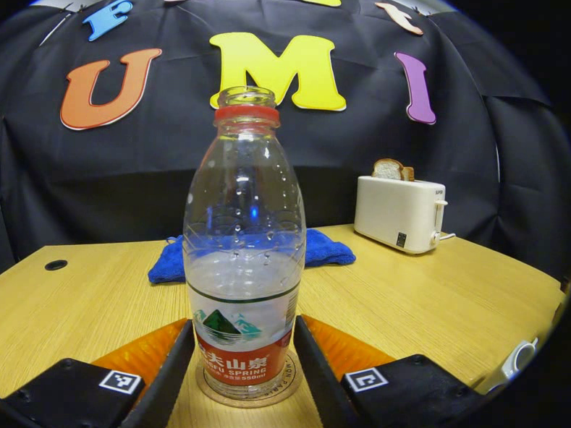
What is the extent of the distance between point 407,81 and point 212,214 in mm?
795

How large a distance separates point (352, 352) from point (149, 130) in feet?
1.748

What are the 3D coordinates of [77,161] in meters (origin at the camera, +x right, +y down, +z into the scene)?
(-0.470, -0.152, 0.359)

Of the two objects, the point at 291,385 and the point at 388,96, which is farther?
the point at 388,96

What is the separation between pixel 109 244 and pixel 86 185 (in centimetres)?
17.0

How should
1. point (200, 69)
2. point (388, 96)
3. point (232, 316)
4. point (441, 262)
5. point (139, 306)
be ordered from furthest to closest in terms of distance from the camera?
point (388, 96) → point (200, 69) → point (441, 262) → point (139, 306) → point (232, 316)

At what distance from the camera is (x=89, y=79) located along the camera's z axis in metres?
0.334

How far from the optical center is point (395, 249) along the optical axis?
1.382ft

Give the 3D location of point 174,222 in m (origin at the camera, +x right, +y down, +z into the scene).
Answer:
(-0.242, 0.019, 0.466)

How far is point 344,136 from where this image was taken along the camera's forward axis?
0.523m

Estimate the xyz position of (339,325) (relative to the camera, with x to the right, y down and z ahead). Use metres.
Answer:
(0.058, 0.124, 0.202)

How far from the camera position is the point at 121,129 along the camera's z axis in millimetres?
386

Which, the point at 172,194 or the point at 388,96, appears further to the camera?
the point at 388,96

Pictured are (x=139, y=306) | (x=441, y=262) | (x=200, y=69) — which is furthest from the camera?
(x=200, y=69)

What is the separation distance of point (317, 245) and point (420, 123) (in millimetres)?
591

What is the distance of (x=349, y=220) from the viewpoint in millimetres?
588

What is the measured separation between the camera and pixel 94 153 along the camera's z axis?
373 millimetres

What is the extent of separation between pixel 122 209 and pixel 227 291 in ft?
1.572

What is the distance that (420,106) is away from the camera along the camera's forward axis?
0.573 meters

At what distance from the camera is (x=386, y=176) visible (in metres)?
0.463

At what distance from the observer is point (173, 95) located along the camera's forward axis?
409 mm

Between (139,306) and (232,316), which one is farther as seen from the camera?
(139,306)

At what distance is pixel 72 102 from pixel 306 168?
63.6 centimetres
